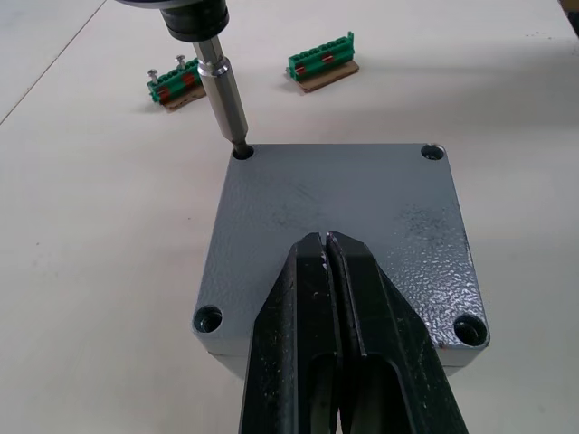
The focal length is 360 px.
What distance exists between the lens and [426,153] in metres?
0.124

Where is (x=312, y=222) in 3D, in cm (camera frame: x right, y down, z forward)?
(0.7, 0.2, 10.8)

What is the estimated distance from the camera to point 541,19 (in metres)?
0.264

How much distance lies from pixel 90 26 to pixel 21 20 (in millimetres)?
79

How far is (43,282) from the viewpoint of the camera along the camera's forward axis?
0.174 meters

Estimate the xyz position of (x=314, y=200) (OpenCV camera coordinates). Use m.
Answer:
(0.008, -0.005, 0.112)

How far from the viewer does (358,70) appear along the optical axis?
0.811ft

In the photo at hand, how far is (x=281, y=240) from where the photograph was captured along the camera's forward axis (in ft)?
0.345

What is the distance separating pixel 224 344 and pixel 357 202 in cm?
5.7

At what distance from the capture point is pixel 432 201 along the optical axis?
110 mm

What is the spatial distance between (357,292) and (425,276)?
3.3 cm

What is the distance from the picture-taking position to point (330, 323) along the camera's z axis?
64mm

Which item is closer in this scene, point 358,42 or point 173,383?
point 173,383

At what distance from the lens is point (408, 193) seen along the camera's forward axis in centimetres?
11.2

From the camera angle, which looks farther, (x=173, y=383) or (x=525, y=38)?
(x=525, y=38)

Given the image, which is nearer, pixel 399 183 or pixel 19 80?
pixel 399 183

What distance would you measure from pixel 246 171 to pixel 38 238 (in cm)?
14.1

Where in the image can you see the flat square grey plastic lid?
(336, 193)
